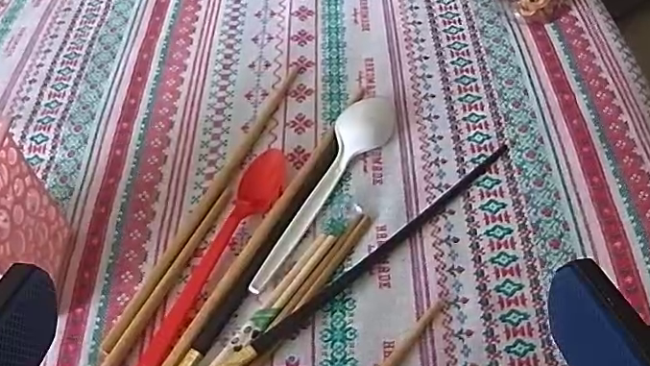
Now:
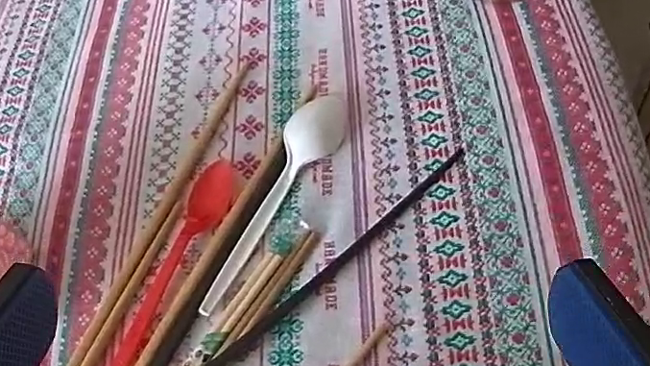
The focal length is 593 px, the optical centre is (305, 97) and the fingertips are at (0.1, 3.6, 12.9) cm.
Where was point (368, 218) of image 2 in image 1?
[419, 205]
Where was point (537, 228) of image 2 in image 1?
[581, 214]
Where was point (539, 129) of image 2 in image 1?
[577, 129]
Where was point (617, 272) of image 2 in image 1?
out of view
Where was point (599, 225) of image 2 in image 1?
[640, 210]
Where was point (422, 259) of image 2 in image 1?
[473, 242]
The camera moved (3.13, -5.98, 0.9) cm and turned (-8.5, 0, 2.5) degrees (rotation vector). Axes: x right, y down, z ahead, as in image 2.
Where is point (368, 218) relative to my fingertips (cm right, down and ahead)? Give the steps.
In image 1: (419, 205)
Lens distortion: small
Without the rotation = (419, 205) rotated by (8.5, 0, -2.5) degrees = (420, 111)
Shift in y = 111 - 218 = -107 px
Pixels from centre = 111 - 97 = 14 px
Depth = (focal length * move down - pixels from centre * move ahead) / shift = (593 * (-5.98) - 14 * 0.9) / (-107) = (-3546.14 - 12.6) / (-107) = -3558.74 / (-107) = 33.3 cm
Right of the camera = (x - centre x) * depth / focal length = (368 - 305) * 33.3 / 593 = 3.5 cm
Down from the camera = (y - centre y) * depth / focal length = (218 - 97) * 33.3 / 593 = 6.8 cm
From the fingertips = (right, down, depth) - fingertips = (3.5, 6.8, 33.3) - (0.1, 3.6, 12.9) = (3.4, 3.2, 20.4) cm
If I closed now, would that point be between the fingertips? no
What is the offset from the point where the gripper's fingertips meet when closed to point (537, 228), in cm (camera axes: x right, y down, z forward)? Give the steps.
In image 1: (581, 214)
Lens distortion: large, but it mostly cancels out here
Without the rotation = (581, 214) rotated by (8.5, 0, -2.5) degrees = (579, 113)
Shift in y = 113 - 228 = -115 px
Pixels from centre = 113 - 97 = 16 px
Depth = (focal length * move down - pixels from centre * move ahead) / shift = (593 * (-5.98) - 16 * 0.9) / (-115) = (-3546.14 - 14.4) / (-115) = -3560.54 / (-115) = 31.0 cm
Right of the camera ≈ 13.0 cm
Down from the camera ≈ 7.4 cm
From the fingertips = (right, down, depth) - fingertips = (13.0, 7.4, 31.0) - (0.1, 3.6, 12.9) = (12.9, 3.8, 18.1) cm
If I closed now, would that point be between the fingertips? no
